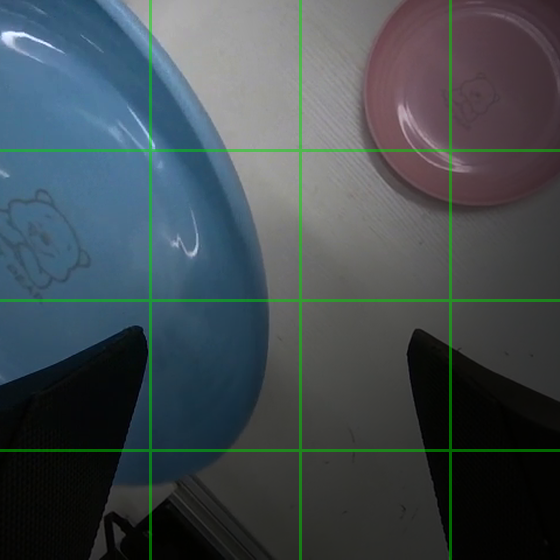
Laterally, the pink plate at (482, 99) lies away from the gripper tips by 171 mm right.
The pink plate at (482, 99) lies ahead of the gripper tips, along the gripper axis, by 305 mm.
